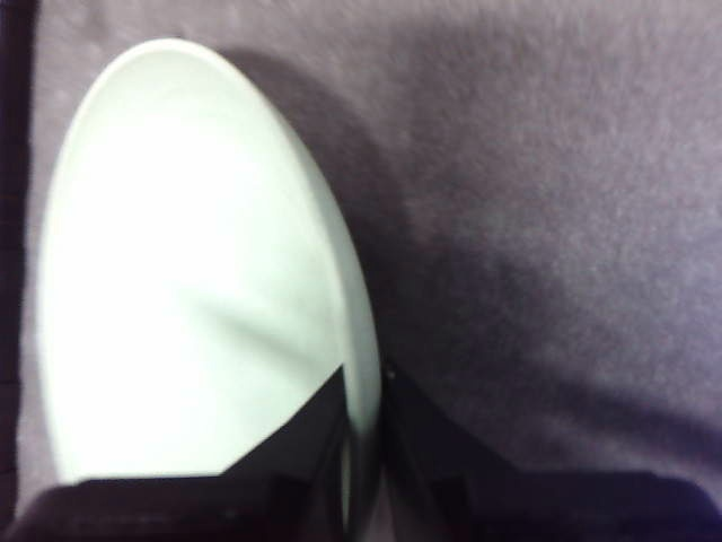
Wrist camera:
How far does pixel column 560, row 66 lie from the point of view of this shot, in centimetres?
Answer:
12.1
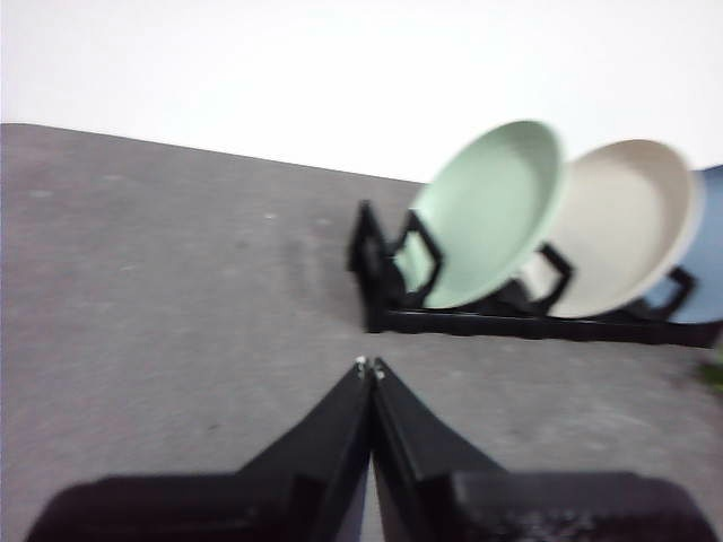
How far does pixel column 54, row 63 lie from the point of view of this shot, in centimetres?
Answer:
65.2
